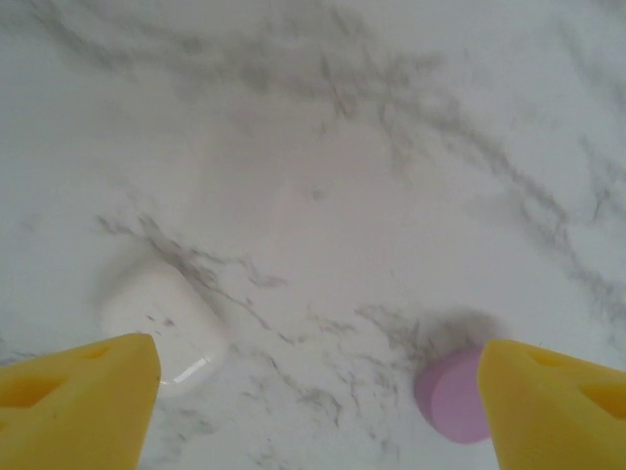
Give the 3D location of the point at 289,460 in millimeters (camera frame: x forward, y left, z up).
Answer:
(200, 12, -115)

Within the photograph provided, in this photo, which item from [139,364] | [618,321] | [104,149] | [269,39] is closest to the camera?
[139,364]

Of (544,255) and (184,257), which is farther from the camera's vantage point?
(544,255)

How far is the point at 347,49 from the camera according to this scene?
22.9 cm

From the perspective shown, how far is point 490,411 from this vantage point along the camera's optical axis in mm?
88

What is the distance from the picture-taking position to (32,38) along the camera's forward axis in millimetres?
197

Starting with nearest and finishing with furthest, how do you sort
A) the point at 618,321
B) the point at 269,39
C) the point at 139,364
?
the point at 139,364
the point at 269,39
the point at 618,321

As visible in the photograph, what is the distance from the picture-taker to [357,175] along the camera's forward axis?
22.2 cm

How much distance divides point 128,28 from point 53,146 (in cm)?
7.3

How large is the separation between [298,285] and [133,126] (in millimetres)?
118

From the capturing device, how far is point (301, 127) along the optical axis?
0.219 meters

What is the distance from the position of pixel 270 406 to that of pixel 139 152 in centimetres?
14.7

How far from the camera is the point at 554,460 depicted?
6.6cm

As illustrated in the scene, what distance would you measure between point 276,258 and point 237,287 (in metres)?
0.025

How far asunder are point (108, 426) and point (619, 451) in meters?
0.085

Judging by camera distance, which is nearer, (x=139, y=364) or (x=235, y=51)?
(x=139, y=364)

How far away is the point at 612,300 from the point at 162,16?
316 mm

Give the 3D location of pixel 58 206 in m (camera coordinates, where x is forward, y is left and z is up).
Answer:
(0.192, 0.125, 0.014)

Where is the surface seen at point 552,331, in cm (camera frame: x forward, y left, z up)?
(23.5, -14.5, -5.8)

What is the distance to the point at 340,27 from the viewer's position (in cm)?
22.9

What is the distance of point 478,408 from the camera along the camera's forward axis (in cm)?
19.9

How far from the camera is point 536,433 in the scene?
0.230 feet

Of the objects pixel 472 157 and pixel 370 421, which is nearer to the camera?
pixel 370 421
